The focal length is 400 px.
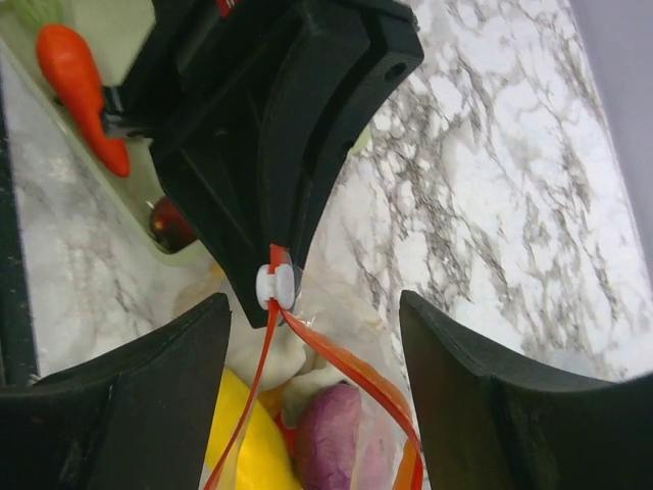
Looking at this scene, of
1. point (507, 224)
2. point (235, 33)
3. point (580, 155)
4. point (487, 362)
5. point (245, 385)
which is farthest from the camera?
point (580, 155)

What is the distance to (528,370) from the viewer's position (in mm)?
74

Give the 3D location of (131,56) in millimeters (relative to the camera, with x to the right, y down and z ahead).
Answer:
(-189, -182, 378)

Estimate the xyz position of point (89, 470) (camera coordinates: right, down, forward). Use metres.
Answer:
(-0.039, 0.036, 0.064)

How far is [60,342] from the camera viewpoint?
12.97 inches

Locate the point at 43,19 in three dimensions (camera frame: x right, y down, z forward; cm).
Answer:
(-25.7, -20.4, 35.6)

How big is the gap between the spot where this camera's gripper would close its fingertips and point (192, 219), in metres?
0.06

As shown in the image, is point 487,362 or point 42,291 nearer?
point 487,362

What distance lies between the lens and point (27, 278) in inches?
12.98

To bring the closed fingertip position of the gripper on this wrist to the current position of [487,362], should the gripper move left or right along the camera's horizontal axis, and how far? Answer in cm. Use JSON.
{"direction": "right", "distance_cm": 3.8}

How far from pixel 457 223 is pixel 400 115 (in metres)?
0.14

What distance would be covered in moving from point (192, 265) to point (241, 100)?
0.883 ft

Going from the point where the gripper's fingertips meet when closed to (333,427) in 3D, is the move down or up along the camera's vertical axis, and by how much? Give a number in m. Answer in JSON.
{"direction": "down", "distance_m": 0.084}

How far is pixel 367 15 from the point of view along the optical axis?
0.11 metres

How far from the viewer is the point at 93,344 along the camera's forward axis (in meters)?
0.34

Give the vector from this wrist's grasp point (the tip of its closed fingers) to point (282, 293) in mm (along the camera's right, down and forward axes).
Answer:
(-12, -2, 1)

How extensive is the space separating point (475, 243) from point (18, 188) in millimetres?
455

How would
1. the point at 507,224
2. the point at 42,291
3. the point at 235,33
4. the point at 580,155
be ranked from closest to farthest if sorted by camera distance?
the point at 235,33 < the point at 42,291 < the point at 507,224 < the point at 580,155

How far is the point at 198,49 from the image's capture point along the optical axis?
110 millimetres

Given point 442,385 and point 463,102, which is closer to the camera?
point 442,385

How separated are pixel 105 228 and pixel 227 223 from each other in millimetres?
248

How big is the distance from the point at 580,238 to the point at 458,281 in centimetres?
19.6

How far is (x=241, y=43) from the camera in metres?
0.11

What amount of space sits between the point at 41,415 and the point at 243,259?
11.2 centimetres

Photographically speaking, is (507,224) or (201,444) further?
(507,224)

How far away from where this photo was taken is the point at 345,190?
425 millimetres

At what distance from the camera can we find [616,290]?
51.8 centimetres
